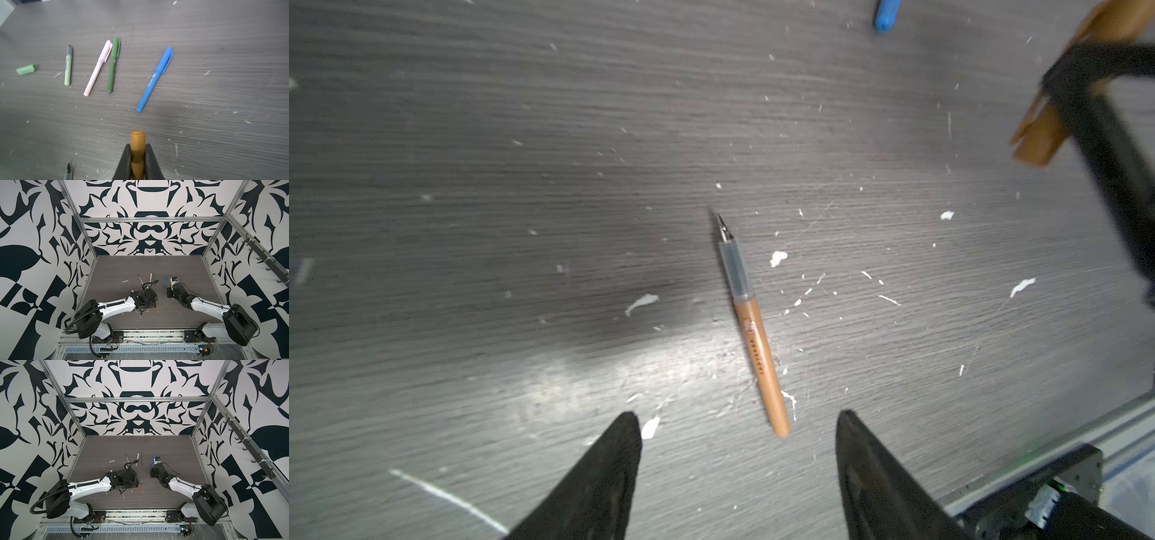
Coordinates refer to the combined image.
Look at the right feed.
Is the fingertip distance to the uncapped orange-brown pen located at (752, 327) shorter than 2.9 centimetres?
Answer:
no
